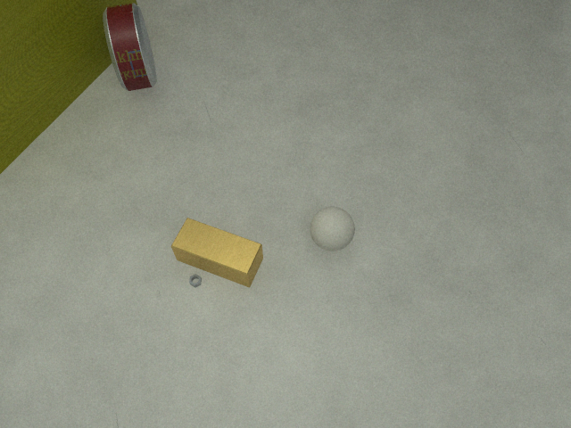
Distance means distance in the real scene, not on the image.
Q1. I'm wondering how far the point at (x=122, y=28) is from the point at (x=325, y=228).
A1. 27.9 cm

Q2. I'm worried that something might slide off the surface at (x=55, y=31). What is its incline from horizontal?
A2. 90 deg

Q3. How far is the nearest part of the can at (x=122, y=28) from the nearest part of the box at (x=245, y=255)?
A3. 17.0 cm

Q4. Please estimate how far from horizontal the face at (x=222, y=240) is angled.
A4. 0 deg

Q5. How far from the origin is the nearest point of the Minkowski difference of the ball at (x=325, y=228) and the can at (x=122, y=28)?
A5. 22.8 cm

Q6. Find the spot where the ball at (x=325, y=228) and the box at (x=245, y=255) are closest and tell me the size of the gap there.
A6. 4.5 cm

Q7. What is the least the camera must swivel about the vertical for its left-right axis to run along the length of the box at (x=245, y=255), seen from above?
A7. 22 deg

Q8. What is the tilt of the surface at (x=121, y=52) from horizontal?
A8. 53 deg

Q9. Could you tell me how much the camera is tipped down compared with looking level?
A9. 60 deg

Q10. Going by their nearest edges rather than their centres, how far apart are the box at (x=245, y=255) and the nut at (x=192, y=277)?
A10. 0.7 cm

